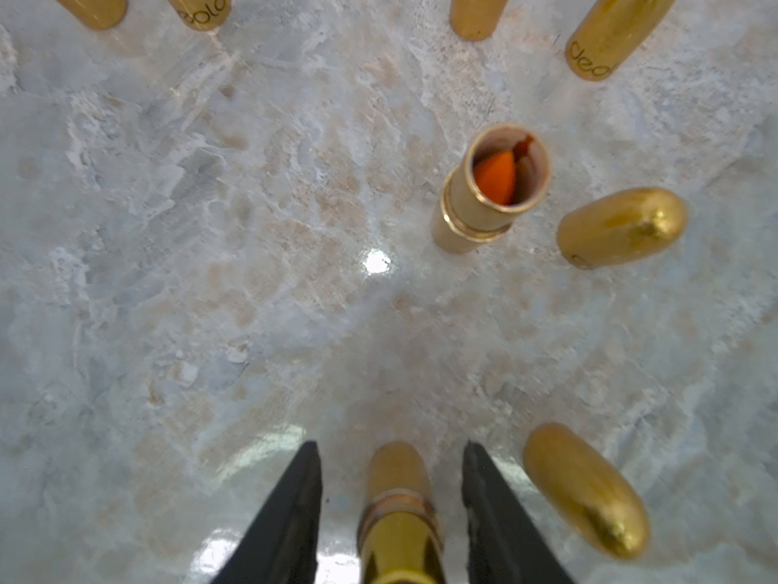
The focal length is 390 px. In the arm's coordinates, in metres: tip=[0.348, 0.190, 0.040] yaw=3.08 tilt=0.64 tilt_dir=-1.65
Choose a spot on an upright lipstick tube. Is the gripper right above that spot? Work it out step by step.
Upright lipstick tube: pixel (398, 494)
Going straight down, the gripper lands at: (399, 462)
Error right in the image ≈ 0.000 m
Error up in the image ≈ -0.004 m
Image right, in the arm's axes = (cos(yaw), sin(yaw)) = (cos(3.08), sin(3.08)) = (-0.998, 0.062)
Image up, in the arm's axes = (-sin(yaw), cos(yaw)) = (-0.062, -0.998)
Move = error right · image right + error up · image up = 0.000 · (-0.998, 0.062) + (-0.004) · (-0.062, -0.998) = (0.000, 0.004) m
Target = tip + move = (0.348, 0.190) + (0.000, 0.004) = (0.348, 0.194) m
Length of the move = √(0.000² + 0.004²) = 0.004 m
Lined up (within 0.02 m)? 0.004 < 0.02, so yes
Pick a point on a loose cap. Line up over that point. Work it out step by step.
Loose cap: pixel (585, 488)
Going straight down, the gripper lands at: (399, 462)
Error right in the image ≈ 0.045 m
Error up in the image ≈ -0.005 m
Image right, in the arm's axes = (cos(yaw), sin(yaw)) = (cos(3.08), sin(3.08)) = (-0.998, 0.062)
Image up, in the arm's axes = (-sin(yaw), cos(yaw)) = (-0.062, -0.998)
Move = error right · image right + error up · image up = 0.045 · (-0.998, 0.062) + (-0.005) · (-0.062, -0.998) = (-0.045, 0.008) m
Target = tip + move = (0.348, 0.190) + (-0.045, 0.008) = (0.303, 0.198) m
Length of the move = √((-0.045)² + 0.008²) = 0.046 m
Lined up to begin with (within 0.02 m)? 0.046 ≥ 0.02, so no
